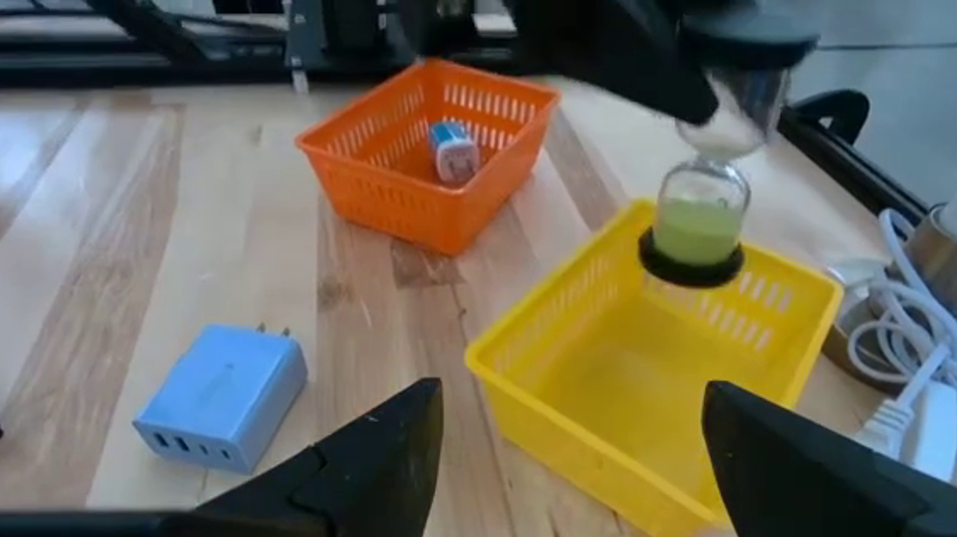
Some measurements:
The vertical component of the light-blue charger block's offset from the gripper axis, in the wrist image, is 6.3 centimeters down.
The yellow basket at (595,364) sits 17.9 centimeters from the gripper's fingertips.
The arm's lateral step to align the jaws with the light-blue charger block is 13.6 centimeters left.
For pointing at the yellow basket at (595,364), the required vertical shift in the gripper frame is down.
